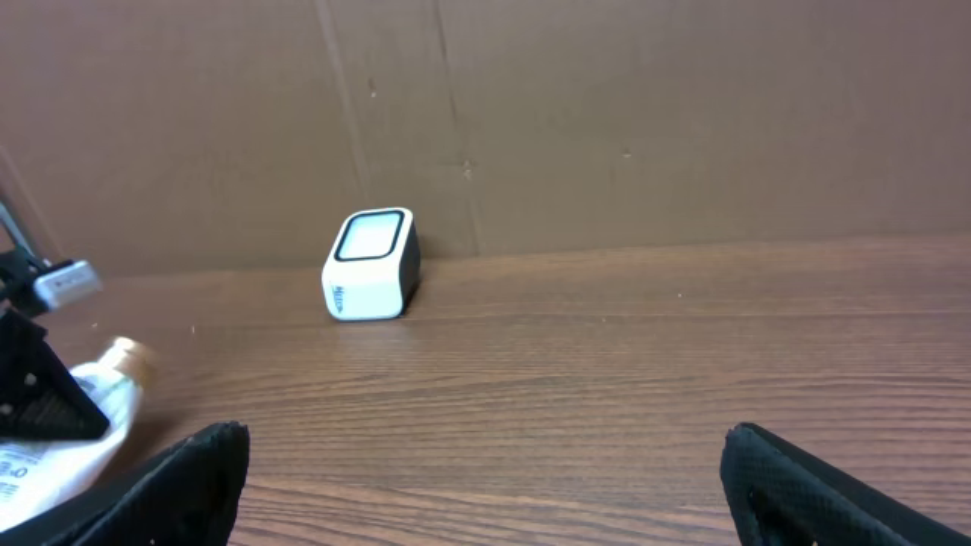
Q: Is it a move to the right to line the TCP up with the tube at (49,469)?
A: No.
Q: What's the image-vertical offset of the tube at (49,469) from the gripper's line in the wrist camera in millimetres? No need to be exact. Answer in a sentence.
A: The tube at (49,469) is 185 mm down.
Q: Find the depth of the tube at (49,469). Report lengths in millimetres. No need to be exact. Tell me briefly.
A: Maybe 326 mm.
